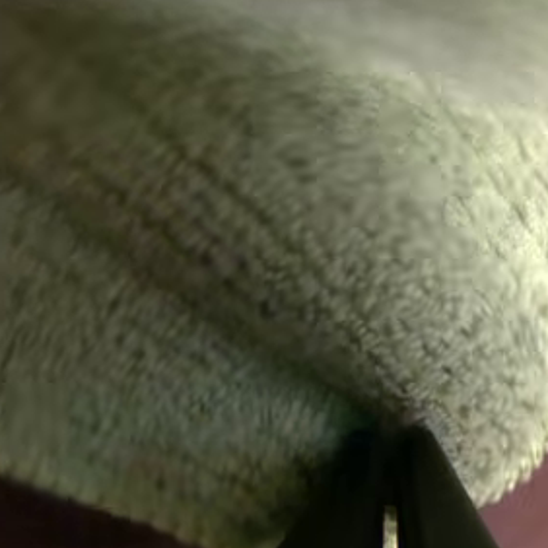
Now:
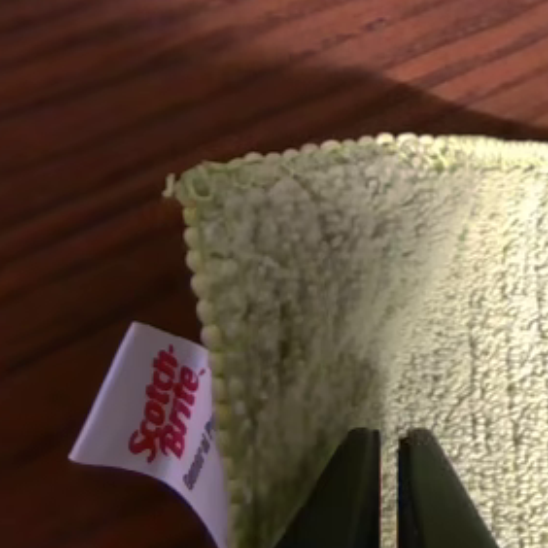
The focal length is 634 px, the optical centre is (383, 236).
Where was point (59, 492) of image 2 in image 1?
moved
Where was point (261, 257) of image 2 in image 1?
moved
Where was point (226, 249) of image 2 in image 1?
moved
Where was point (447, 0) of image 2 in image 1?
out of view
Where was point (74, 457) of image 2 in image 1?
out of view
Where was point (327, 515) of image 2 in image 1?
on the gripper
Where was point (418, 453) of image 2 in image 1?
on the gripper
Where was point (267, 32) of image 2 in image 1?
out of view
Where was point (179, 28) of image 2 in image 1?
out of view
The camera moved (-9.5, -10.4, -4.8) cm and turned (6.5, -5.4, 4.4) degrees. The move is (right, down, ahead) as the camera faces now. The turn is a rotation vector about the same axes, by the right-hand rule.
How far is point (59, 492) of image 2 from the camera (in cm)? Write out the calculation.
Match in image 1: it moved, so can't triangulate
Depth ≈ 9.0 cm
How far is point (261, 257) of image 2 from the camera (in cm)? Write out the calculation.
Match in image 1: it moved, so can't triangulate
Depth ≈ 8.6 cm
